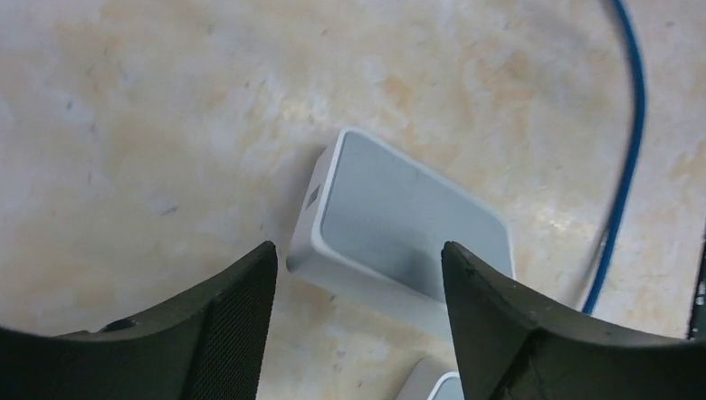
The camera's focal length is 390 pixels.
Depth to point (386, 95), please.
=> Looks like 20.6 centimetres.
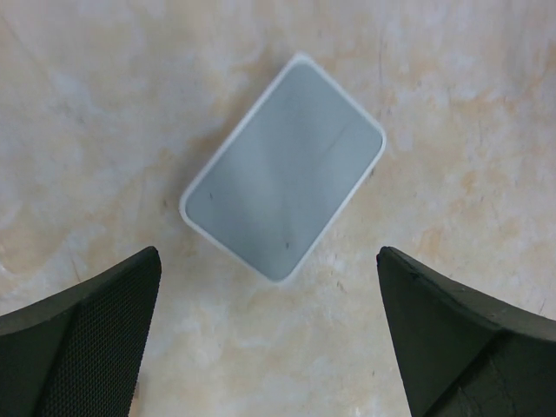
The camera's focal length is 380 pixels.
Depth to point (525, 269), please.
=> Looks like 26.7 centimetres.
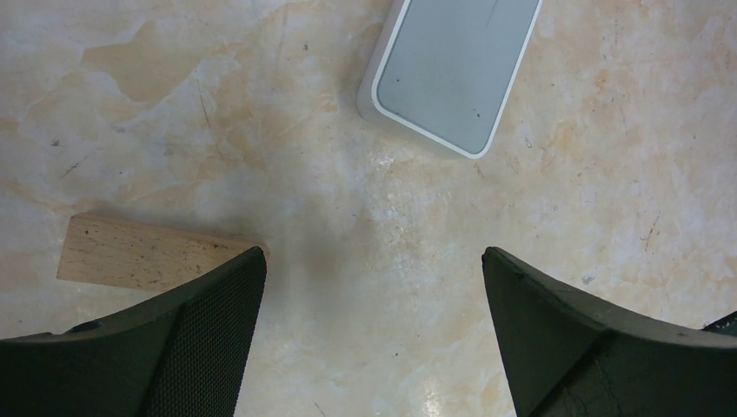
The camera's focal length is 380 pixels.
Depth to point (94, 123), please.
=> Looks like 15.0 centimetres.
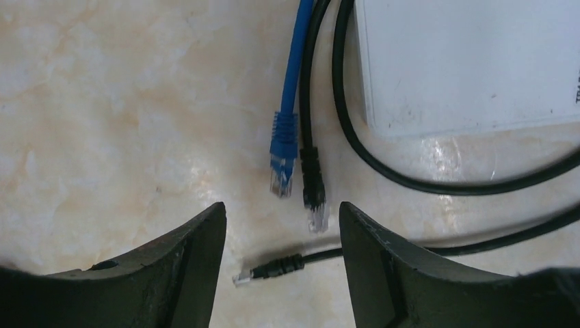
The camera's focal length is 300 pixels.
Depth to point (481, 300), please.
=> Looks like 4.6 centimetres.
